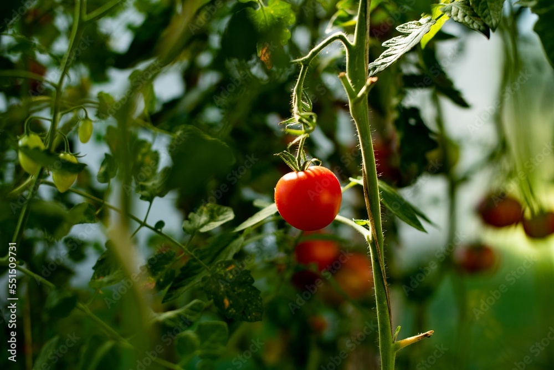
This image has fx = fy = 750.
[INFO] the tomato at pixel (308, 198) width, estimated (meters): 0.054
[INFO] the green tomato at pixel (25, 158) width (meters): 0.026
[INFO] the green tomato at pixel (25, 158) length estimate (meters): 0.037
